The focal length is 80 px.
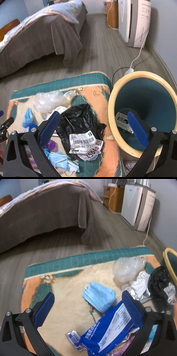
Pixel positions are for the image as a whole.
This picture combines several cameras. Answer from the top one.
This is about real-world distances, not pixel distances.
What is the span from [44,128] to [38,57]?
2.591ft

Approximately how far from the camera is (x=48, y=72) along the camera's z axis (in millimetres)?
712

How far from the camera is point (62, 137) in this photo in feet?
0.566

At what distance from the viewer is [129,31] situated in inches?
23.16

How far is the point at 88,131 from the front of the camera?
0.557 feet

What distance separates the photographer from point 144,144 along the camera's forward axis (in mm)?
51

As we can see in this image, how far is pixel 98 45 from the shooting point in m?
0.811

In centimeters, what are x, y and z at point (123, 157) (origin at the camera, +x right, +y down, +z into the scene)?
(17.1, 35.4, 29.2)

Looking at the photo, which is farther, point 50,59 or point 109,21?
point 109,21

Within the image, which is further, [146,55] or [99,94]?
[146,55]

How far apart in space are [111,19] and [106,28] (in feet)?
0.654

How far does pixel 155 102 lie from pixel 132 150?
250 mm

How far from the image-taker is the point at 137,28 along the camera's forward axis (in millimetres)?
534

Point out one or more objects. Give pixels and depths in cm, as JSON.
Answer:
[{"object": "small box", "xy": [123, 120], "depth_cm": 32.2}, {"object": "black bag", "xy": [79, 122], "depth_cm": 18.3}]

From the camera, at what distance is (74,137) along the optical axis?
0.165 m

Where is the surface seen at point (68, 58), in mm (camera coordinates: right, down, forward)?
(-164, -248, 650)

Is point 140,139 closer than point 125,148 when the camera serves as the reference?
Yes

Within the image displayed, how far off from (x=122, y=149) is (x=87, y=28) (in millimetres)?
1578
